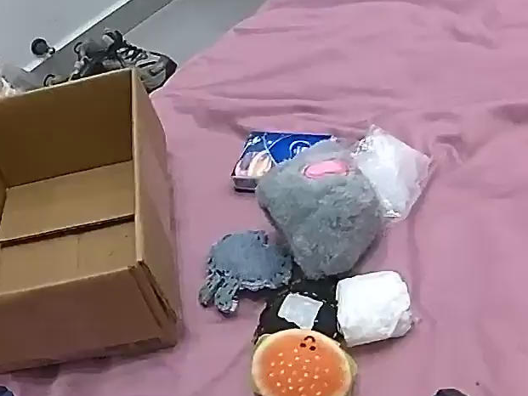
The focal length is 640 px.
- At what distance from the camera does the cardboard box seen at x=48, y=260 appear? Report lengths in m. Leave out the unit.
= 0.502
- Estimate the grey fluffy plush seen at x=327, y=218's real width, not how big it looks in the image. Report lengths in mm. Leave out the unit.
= 64
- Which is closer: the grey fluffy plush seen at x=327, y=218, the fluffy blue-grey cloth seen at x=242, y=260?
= grey fluffy plush
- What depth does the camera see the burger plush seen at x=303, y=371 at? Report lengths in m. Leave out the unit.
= 0.361
